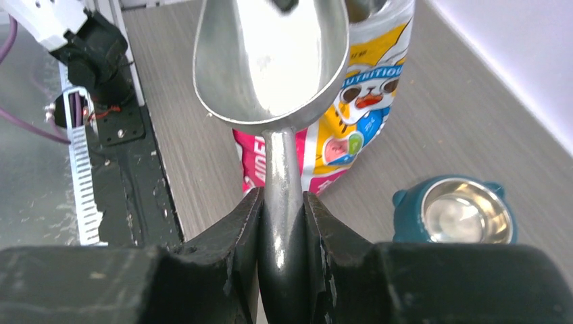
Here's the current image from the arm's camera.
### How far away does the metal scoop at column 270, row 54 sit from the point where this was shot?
Around 0.169 meters.

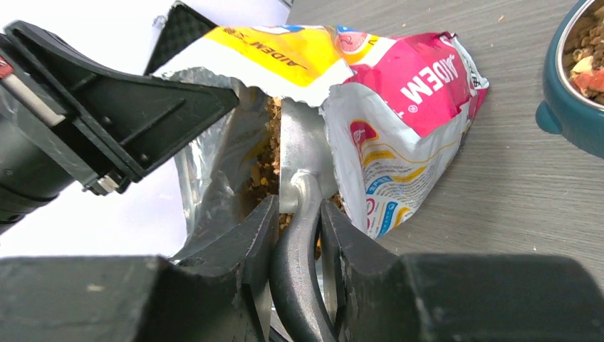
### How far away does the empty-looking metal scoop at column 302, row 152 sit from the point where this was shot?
Around 0.160 meters.

